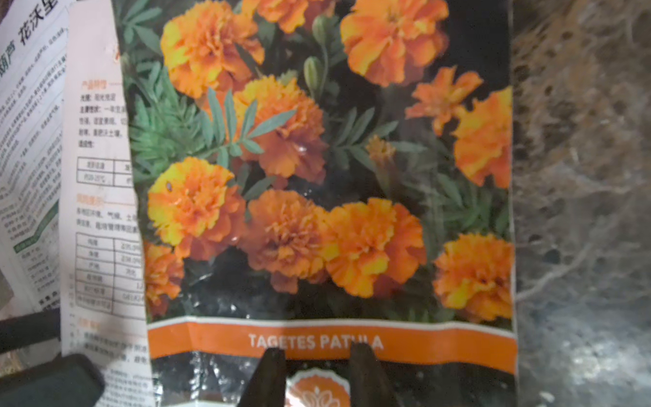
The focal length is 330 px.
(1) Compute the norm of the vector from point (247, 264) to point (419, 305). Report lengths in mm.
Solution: 52 millimeters
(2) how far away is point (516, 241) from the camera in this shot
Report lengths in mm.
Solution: 88 millimeters
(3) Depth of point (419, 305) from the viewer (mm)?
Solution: 92 millimeters
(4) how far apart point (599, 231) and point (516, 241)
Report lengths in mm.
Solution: 18 millimeters
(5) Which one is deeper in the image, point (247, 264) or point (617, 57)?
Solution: point (247, 264)
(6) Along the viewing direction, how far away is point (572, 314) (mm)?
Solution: 87 millimeters
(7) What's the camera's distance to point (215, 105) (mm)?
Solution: 96 millimeters
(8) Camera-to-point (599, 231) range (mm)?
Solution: 82 millimeters
